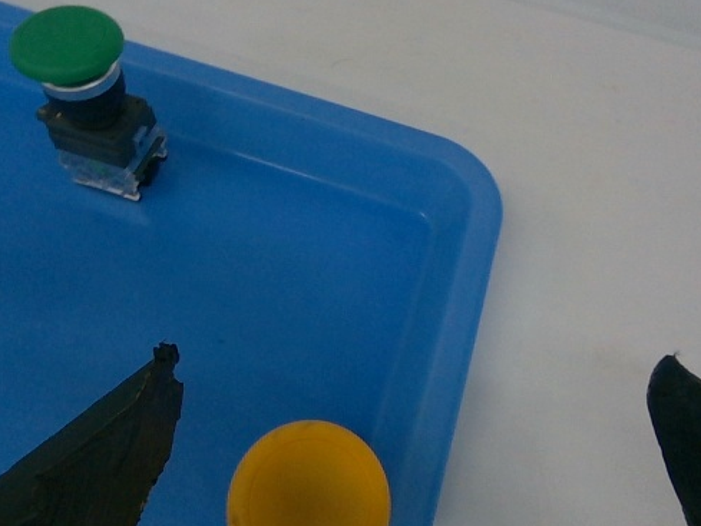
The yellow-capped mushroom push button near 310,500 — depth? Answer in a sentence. Its depth is about 131 millimetres.
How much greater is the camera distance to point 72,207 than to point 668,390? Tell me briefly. 157 millimetres behind.
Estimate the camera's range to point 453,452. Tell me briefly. Close to 214 millimetres.
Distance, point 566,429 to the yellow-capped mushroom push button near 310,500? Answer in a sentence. I'd say 131 millimetres.
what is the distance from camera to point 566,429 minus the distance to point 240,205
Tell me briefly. Around -38 millimetres, I think.
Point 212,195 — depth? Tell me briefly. Around 260 millimetres.
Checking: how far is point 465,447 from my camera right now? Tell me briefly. Approximately 215 millimetres.
